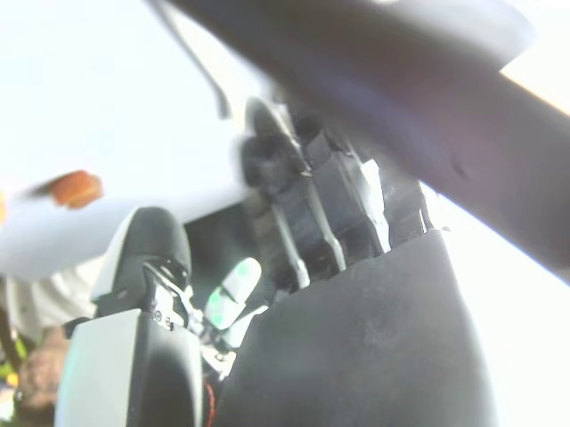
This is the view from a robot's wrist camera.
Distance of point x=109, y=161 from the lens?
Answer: Looks like 31.9 cm.
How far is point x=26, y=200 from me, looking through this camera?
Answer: Looks like 30.0 cm.
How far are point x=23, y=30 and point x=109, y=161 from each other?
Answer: About 18.1 cm.
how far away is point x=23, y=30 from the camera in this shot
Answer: Maybe 15.2 cm.
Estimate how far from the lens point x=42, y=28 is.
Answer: 15.6 cm from the camera.
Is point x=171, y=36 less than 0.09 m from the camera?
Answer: Nope.
